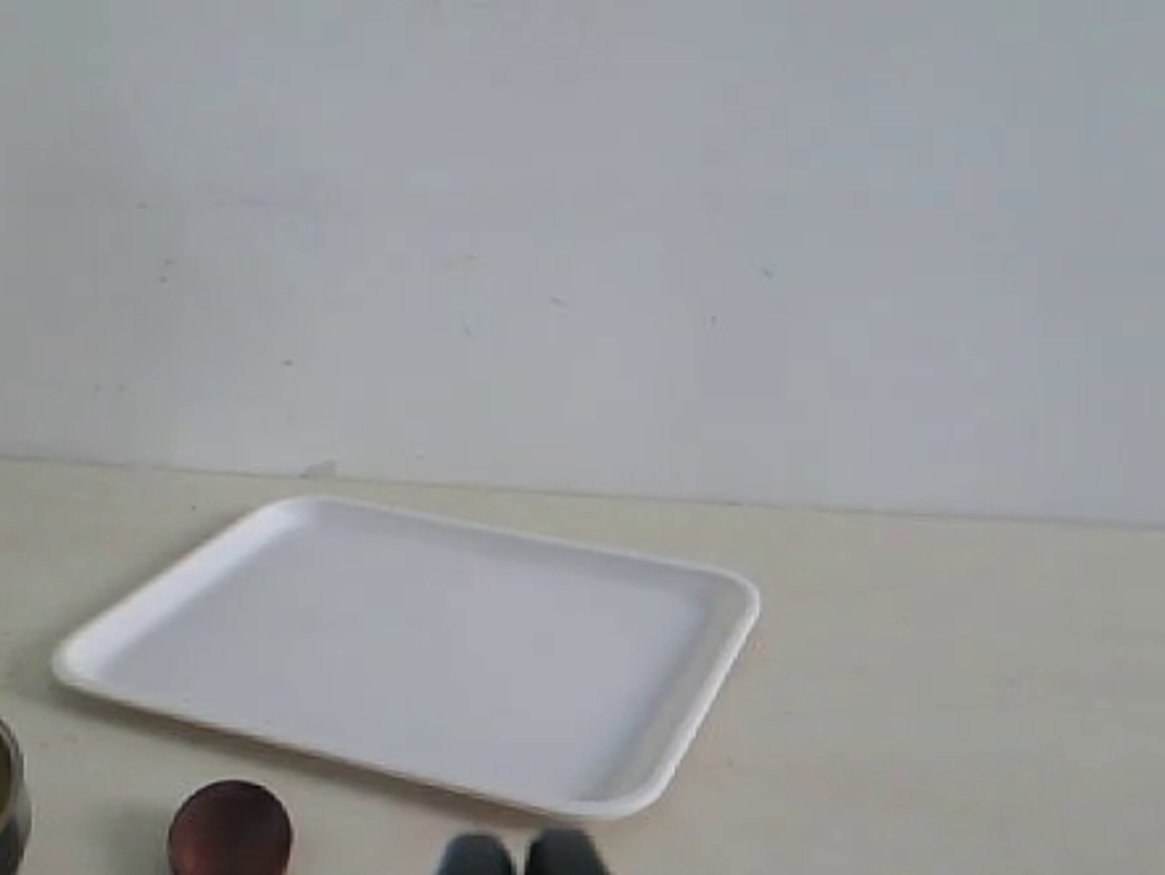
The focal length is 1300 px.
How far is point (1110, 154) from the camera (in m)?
0.57
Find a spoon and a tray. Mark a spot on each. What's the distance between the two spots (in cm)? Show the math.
Spoon: at (230, 831), depth ≈ 42.9 cm
Tray: at (541, 673), depth ≈ 53.2 cm
Offset across the image ≈ 11.3 cm
Depth offset = 53.2 − 42.9 = 10.3 cm
Distance = √(offset across the image² + depth offset²) = √(11.3² + 10.3²) = 15.3 cm
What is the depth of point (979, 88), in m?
0.56
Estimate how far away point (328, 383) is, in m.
0.69
